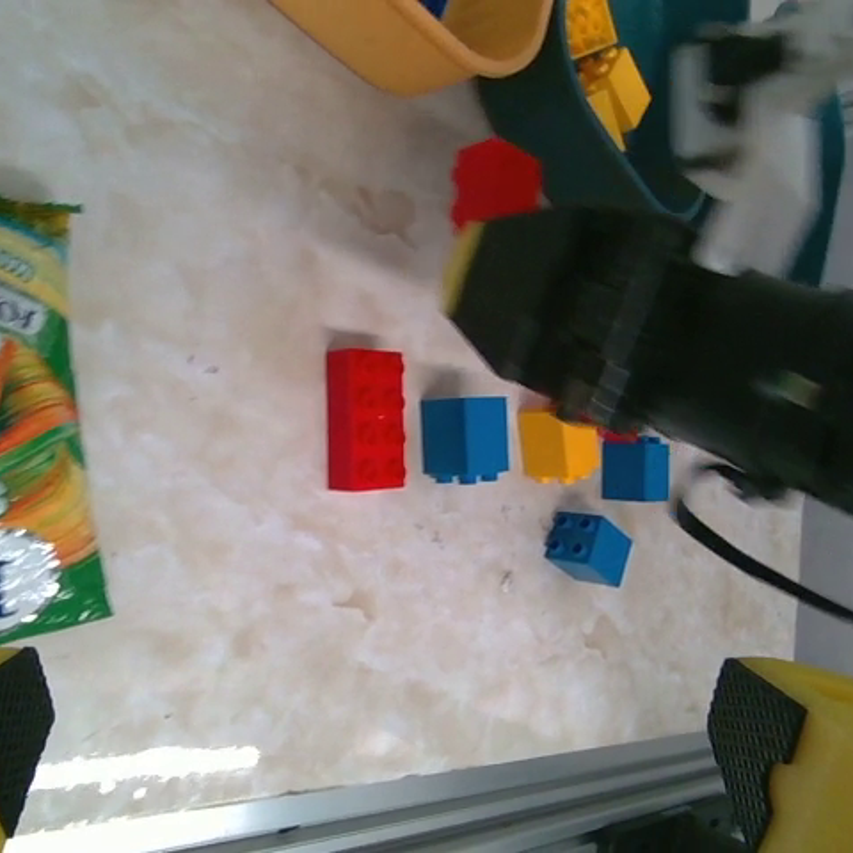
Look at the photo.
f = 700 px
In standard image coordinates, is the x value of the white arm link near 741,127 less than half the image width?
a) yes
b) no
b
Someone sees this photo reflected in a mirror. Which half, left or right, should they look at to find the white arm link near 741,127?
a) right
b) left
b
